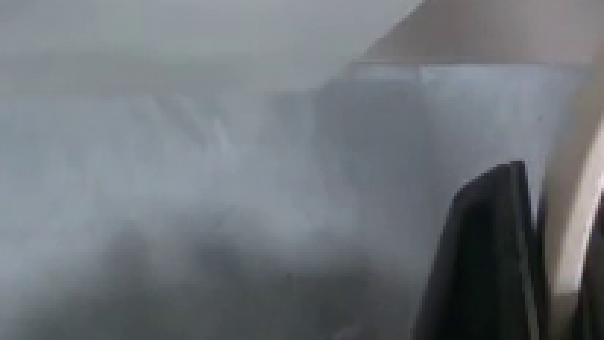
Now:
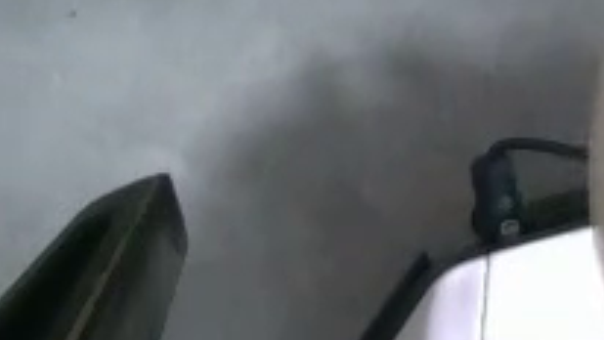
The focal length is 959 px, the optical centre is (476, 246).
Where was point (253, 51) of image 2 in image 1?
[61, 221]
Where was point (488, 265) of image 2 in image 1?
out of view
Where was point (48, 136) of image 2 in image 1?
out of view
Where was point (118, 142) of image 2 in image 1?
out of view
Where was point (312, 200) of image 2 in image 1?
out of view
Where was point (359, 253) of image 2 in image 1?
out of view
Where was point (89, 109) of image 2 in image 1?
out of view
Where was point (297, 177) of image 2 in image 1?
out of view
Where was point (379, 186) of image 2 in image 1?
out of view
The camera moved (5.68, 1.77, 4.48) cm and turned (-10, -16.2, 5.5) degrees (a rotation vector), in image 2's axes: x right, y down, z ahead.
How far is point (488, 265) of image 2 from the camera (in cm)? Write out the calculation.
In image 1: out of view, so can't triangulate
Estimated depth ≈ 46.6 cm
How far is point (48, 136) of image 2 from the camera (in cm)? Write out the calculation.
In image 1: out of view, so can't triangulate
Estimated depth ≈ 67.0 cm
